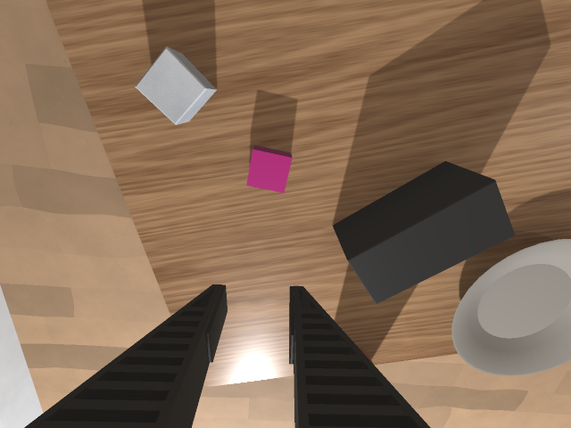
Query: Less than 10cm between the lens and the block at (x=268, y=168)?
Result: no
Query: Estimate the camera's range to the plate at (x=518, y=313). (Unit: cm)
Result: Somewhere near 31.5cm.
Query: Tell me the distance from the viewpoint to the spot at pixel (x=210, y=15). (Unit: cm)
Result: Maybe 20.6cm.
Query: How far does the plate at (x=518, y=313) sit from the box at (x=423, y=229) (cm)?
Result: My estimate is 21.8cm.
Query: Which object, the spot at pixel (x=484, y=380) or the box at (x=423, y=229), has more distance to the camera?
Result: the spot at pixel (x=484, y=380)
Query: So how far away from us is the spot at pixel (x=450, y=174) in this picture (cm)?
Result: Roughly 22.9cm from the viewpoint.
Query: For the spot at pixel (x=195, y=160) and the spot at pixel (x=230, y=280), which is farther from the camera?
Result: The spot at pixel (x=230, y=280) sits farther back.
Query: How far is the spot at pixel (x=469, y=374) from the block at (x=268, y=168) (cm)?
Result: It comes to 36.8cm.
